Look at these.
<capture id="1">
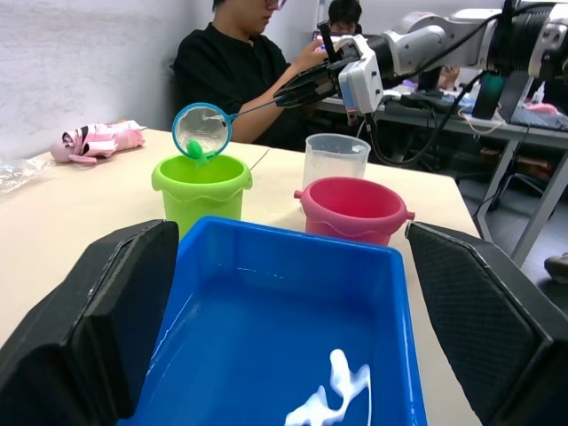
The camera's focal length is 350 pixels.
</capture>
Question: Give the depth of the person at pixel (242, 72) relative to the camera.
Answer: 97 cm, roughly.

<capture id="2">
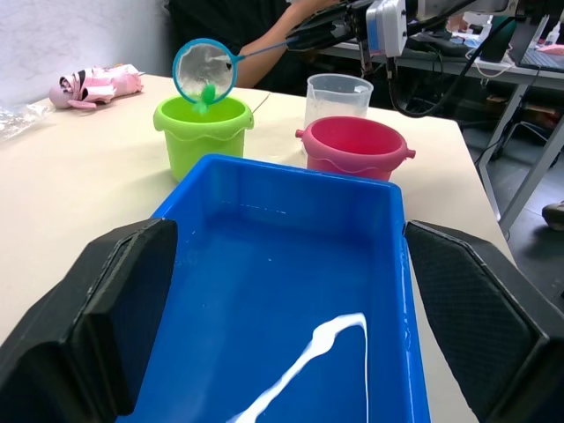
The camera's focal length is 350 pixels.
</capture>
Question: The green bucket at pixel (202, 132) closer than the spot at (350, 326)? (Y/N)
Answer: N

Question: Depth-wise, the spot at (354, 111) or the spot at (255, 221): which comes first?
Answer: The spot at (255, 221) is the nearer one.

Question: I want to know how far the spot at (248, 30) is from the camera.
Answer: Roughly 93 cm from the viewpoint.

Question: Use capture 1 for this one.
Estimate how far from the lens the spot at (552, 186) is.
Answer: It's roughly 118 cm from the lens.

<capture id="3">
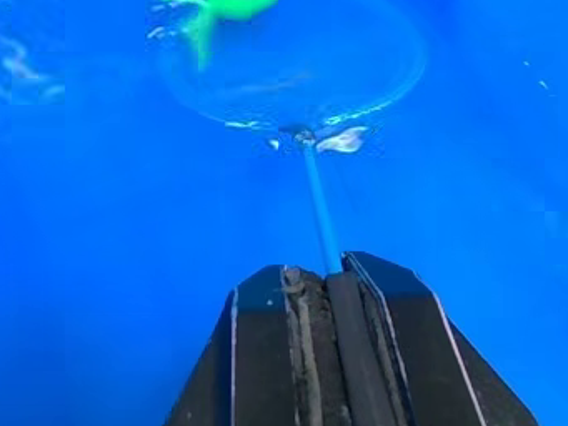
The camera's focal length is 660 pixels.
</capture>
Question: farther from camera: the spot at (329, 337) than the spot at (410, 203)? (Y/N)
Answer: N

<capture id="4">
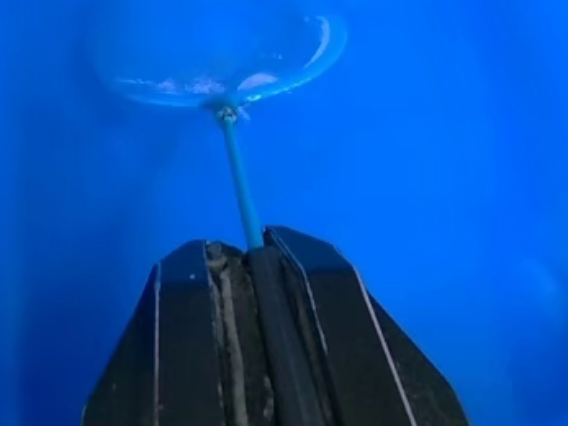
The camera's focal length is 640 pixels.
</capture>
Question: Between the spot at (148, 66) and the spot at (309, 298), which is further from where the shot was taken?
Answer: The spot at (148, 66) sits farther back.

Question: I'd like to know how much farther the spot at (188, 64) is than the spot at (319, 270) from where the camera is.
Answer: Depth difference is 8 cm.

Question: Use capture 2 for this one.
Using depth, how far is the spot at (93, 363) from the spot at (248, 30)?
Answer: 101 cm

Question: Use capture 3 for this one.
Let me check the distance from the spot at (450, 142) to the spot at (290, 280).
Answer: Close to 12 cm.

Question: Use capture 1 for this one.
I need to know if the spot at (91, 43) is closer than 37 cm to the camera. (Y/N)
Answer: N

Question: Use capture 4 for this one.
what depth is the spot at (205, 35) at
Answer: Close to 16 cm.

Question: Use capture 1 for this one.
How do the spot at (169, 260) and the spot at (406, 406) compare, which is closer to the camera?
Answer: The spot at (169, 260) is closer.

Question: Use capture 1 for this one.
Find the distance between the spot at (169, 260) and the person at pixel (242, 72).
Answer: Around 97 cm.

